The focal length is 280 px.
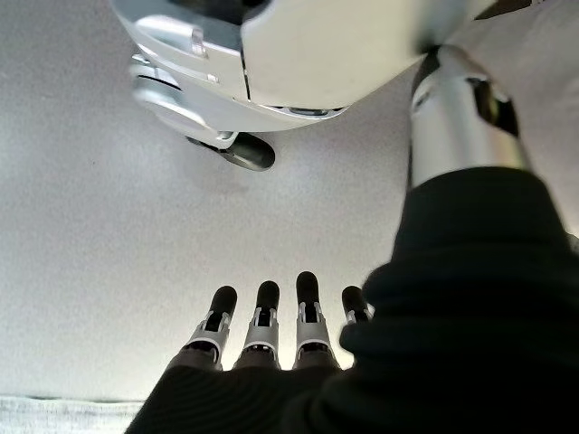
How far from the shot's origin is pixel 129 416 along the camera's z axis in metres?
0.591

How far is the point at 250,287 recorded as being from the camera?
568 mm

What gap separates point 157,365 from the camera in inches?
22.73

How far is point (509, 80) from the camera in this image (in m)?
0.536

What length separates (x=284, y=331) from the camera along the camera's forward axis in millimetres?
596

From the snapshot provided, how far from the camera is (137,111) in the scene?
0.476m
